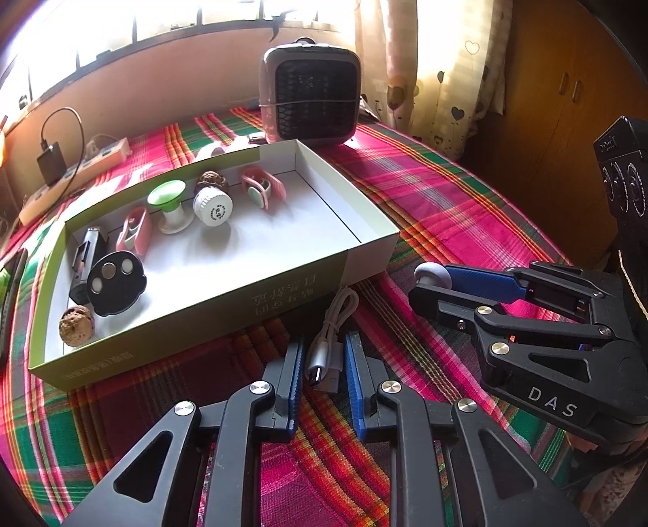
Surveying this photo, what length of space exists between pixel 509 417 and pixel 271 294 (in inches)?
6.19

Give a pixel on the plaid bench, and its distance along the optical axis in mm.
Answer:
(446, 211), 220 mm

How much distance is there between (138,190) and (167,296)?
106 mm

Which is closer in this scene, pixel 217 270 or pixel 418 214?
pixel 217 270

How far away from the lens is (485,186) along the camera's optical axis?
27.7cm

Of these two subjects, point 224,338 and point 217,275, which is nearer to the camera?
point 224,338

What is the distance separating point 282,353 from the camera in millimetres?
124

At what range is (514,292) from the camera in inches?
4.46

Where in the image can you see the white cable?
(329,343)

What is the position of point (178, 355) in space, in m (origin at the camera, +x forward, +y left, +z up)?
(0.114, 0.079, -0.043)

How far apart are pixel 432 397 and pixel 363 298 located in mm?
71

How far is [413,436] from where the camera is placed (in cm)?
5.5

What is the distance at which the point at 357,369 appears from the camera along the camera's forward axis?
0.089 m

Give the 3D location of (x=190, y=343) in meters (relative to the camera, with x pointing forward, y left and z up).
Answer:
(0.110, 0.067, -0.034)

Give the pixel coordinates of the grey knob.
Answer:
(432, 275)

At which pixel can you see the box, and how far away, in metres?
(219,302), 0.101 metres

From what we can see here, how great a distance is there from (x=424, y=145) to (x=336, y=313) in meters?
0.344

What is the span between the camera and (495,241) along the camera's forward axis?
201 mm

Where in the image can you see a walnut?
(77, 320)

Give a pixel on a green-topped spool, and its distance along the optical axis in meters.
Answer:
(170, 205), 0.154 meters

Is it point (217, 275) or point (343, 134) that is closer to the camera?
point (217, 275)

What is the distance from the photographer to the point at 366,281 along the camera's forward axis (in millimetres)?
156

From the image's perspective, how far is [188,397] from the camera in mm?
102
